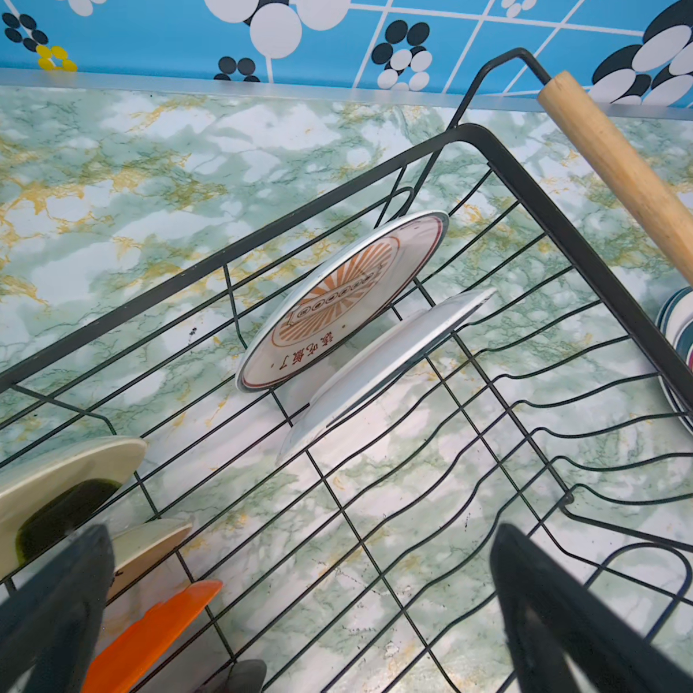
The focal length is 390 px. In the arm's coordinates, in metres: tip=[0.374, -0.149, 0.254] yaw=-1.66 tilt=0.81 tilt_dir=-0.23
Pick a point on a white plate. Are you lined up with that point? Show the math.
White plate: at (420, 333)
Spot straight below the gripper: (251, 490)
Gap right in the picture ~ 0.075 m
Gap up in the picture ~ 0.077 m
Picture right, in the arm's axes = (cos(yaw), sin(yaw)) = (cos(-1.66), sin(-1.66)) = (-0.089, -0.996)
Picture up, in the arm's axes = (-sin(yaw), cos(yaw)) = (0.996, -0.089)
Move = gap right * picture right + gap up * picture up = 0.075 * (-0.089, -0.996) + 0.077 * (0.996, -0.089) = (0.070, -0.082) m
Goal = tip + move = (0.374, -0.149) + (0.070, -0.082) = (0.444, -0.231) m
Length of the move = sqrt(0.070**2 + (-0.082)**2) = 0.108 m
Lined up (within 0.02 m)? 0.108 >= 0.02, so no
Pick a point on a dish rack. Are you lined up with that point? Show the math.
Dish rack: at (550, 443)
Spot straight below the gripper: (251, 490)
Gap right in the picture ~ 0.279 m
Gap up in the picture ~ 0.034 m
Picture right, in the arm's axes = (cos(yaw), sin(yaw)) = (cos(-1.66), sin(-1.66)) = (-0.089, -0.996)
Picture up, in the arm's axes = (-sin(yaw), cos(yaw)) = (0.996, -0.089)
Move = gap right * picture right + gap up * picture up = 0.279 * (-0.089, -0.996) + 0.034 * (0.996, -0.089) = (0.009, -0.281) m
Goal = tip + move = (0.374, -0.149) + (0.009, -0.281) = (0.383, -0.430) m
Length of the move = sqrt(0.009**2 + (-0.281)**2) = 0.281 m
Lined up (within 0.02 m)? 0.281 >= 0.02, so no
